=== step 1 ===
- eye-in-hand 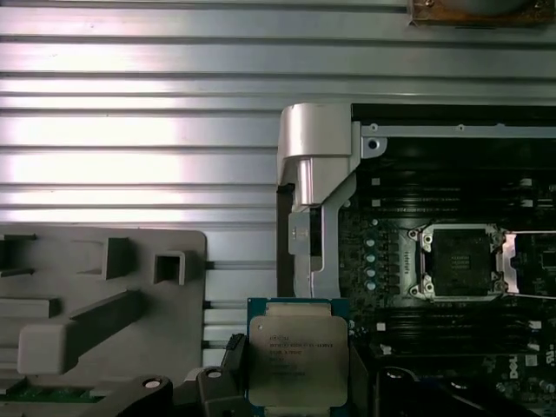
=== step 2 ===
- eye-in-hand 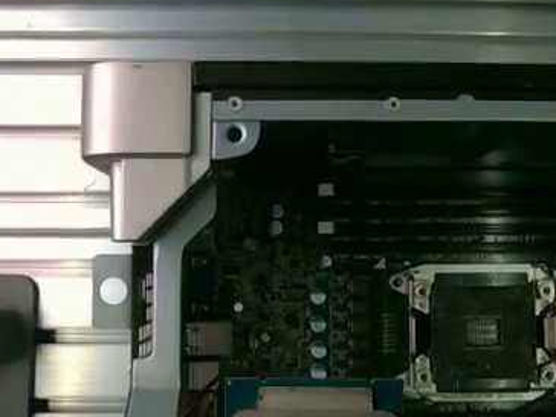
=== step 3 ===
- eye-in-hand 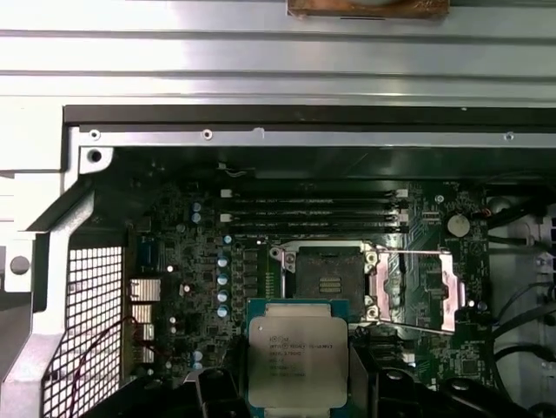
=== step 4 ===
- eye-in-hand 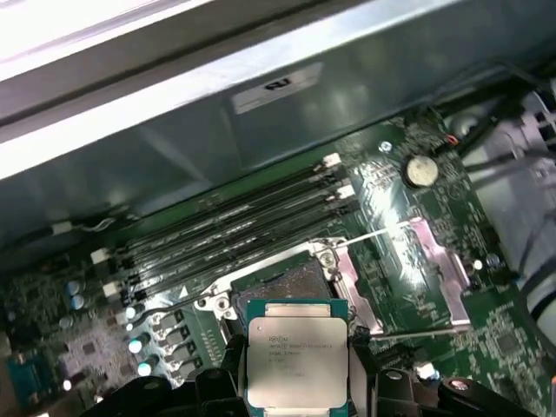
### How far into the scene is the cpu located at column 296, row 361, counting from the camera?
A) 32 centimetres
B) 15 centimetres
B)

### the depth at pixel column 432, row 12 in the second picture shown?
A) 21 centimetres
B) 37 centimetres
B)

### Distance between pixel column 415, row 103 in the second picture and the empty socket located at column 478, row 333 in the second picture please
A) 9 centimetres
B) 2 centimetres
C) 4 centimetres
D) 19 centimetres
D)

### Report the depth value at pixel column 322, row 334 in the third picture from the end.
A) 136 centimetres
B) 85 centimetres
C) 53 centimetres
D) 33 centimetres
D)

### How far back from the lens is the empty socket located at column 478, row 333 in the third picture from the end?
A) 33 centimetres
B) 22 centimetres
A)

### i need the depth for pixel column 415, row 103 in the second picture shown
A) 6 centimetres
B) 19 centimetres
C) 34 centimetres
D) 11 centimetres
B)

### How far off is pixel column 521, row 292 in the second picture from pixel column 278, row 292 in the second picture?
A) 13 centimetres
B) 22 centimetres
A)

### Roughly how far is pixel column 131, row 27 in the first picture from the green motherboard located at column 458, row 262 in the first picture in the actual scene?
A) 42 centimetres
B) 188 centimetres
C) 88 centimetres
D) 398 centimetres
A)

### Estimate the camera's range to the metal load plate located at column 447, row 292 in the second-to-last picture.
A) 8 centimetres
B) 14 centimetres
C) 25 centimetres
C)

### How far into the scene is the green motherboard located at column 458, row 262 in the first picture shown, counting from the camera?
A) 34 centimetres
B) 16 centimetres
A)

